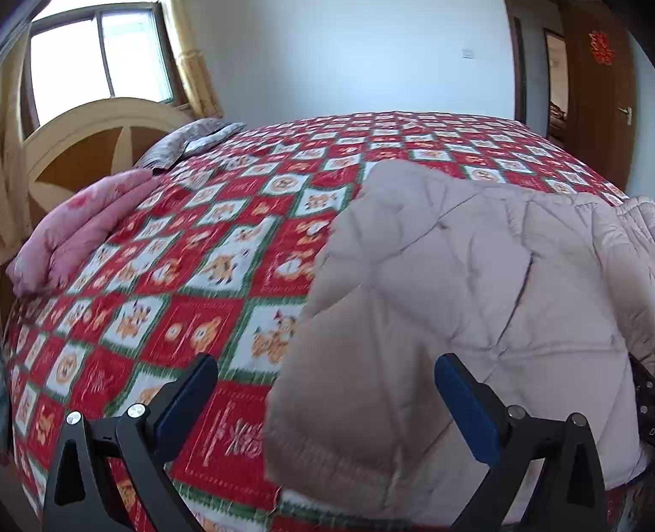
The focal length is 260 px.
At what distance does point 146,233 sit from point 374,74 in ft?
6.733

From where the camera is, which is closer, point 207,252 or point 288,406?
point 288,406

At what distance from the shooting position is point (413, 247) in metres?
0.200

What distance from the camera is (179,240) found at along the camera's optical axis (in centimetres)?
38.0

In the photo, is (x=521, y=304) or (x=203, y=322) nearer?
(x=521, y=304)

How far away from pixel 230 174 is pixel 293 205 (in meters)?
0.302

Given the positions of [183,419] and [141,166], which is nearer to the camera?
[183,419]

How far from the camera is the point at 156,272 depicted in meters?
0.314

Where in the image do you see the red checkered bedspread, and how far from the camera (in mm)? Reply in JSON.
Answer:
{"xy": [186, 250], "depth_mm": 348}

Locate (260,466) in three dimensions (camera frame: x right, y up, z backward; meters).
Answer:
(-0.043, -0.129, -0.129)

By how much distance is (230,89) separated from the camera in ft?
6.051

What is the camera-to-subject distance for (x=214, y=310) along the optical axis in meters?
0.246

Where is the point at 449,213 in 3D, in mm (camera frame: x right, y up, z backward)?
(119, 52, -233)

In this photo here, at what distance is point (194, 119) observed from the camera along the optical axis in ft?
4.710

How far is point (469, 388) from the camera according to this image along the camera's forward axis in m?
0.076

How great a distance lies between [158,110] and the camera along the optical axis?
43.44 inches

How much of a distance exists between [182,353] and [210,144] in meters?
1.170

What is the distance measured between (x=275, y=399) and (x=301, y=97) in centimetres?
231.1
